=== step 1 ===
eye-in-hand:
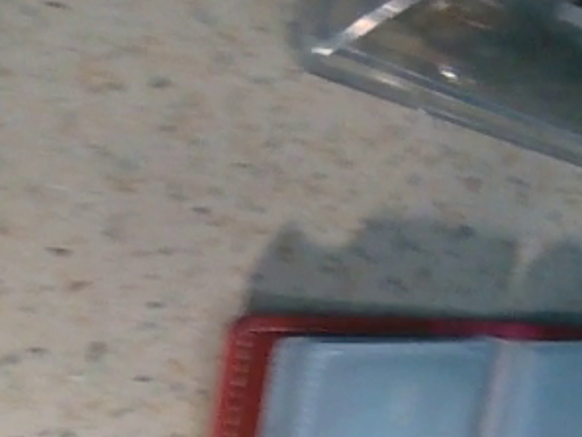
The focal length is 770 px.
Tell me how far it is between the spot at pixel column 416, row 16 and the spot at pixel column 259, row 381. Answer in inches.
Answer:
around 3.1 inches
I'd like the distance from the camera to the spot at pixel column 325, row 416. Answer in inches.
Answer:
around 6.7 inches
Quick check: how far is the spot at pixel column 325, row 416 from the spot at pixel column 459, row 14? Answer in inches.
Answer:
around 3.4 inches
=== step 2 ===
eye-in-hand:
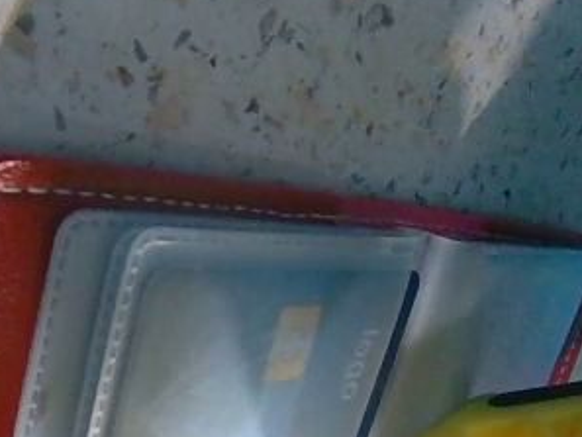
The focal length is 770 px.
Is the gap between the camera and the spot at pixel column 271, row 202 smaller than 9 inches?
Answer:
yes
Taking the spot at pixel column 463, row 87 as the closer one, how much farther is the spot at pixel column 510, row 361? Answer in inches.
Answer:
around 1.2 inches
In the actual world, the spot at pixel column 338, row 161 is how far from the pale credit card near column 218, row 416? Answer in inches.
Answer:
around 1.6 inches
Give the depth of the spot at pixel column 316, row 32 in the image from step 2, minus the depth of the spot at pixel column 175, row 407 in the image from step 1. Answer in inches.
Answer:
-2.2 inches
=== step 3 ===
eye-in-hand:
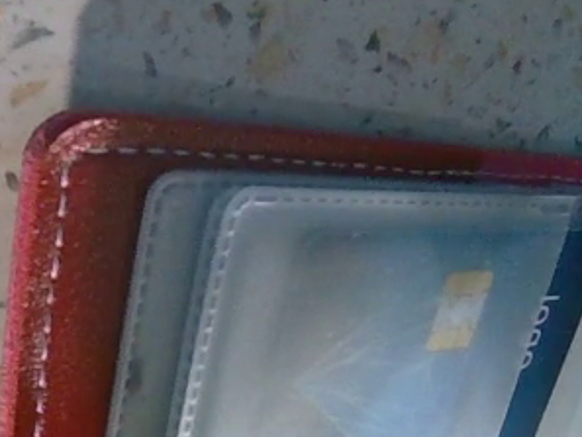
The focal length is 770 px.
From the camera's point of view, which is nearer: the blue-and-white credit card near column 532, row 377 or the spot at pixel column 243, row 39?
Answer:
the spot at pixel column 243, row 39
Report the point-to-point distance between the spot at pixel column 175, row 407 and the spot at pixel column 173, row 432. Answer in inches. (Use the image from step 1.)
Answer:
around 0.2 inches
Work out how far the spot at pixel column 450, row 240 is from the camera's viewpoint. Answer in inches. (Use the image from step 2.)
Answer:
around 5.1 inches
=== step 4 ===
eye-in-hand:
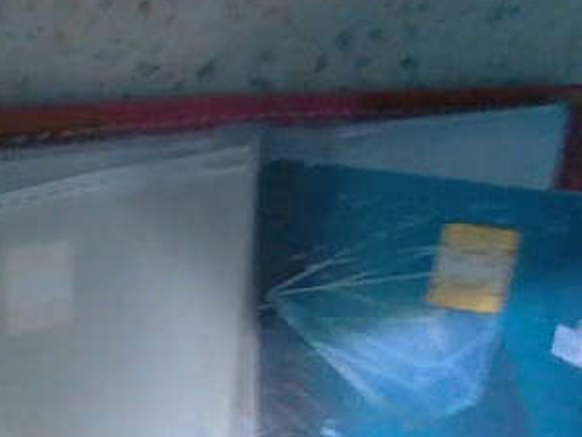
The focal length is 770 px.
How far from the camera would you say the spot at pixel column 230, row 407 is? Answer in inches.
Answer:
around 4.6 inches
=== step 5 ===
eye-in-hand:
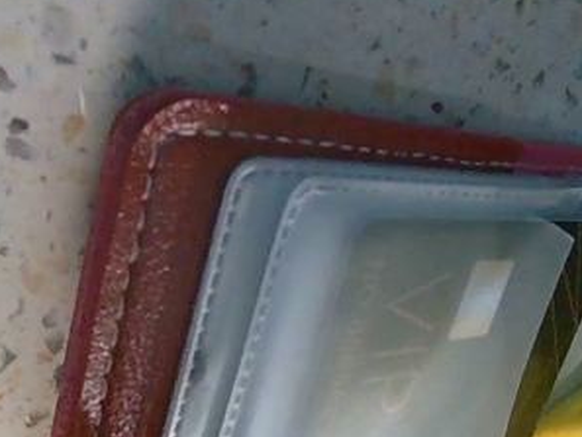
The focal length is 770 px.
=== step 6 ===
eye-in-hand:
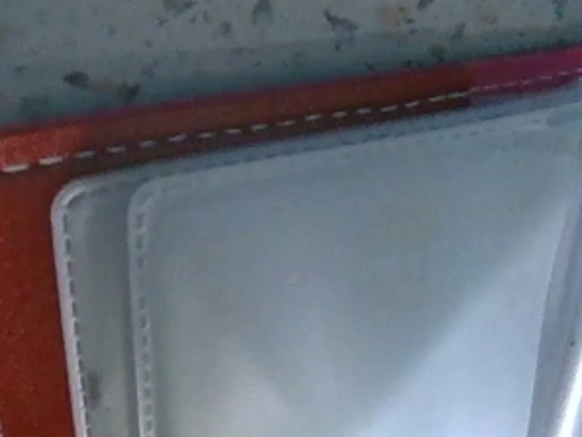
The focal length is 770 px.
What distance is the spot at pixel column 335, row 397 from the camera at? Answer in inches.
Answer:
around 3.5 inches
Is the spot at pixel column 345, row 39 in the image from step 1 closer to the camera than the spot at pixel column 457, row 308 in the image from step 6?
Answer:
no
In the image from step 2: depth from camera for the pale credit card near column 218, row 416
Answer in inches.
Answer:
around 4.1 inches
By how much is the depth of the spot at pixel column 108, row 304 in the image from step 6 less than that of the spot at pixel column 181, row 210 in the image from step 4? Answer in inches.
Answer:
1.3 inches
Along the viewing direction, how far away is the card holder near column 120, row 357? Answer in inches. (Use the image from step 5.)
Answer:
around 2.8 inches
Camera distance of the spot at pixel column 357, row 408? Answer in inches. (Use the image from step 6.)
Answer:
around 3.6 inches
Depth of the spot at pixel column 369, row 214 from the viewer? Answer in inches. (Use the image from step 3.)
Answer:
around 3.3 inches
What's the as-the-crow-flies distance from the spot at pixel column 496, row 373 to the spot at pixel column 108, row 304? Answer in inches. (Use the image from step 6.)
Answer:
around 2.2 inches
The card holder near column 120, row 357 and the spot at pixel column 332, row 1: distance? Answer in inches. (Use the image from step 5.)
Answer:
around 1.7 inches
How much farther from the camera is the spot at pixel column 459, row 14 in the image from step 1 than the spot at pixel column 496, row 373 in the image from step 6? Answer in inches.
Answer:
2.1 inches
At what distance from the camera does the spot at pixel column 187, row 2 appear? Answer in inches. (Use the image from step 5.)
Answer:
around 2.8 inches
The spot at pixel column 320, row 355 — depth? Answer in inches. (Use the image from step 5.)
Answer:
around 3.5 inches
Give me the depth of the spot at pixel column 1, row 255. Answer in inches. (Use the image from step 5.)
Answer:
around 2.6 inches
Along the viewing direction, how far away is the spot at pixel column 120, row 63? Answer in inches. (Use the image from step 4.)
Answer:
around 3.7 inches
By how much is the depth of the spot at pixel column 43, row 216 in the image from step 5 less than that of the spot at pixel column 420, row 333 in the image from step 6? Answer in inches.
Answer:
1.0 inches
